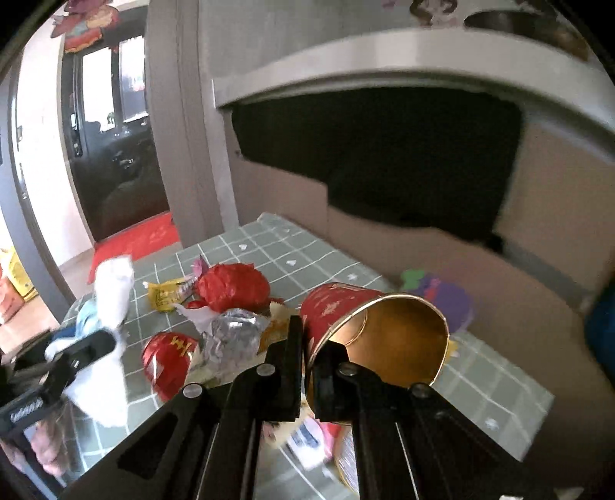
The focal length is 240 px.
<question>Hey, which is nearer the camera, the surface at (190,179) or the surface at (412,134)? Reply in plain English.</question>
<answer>The surface at (412,134) is the nearer one.</answer>
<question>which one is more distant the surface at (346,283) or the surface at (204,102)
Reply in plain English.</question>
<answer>The surface at (204,102) is further.</answer>
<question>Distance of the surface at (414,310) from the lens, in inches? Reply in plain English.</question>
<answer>4.8 inches or so.</answer>
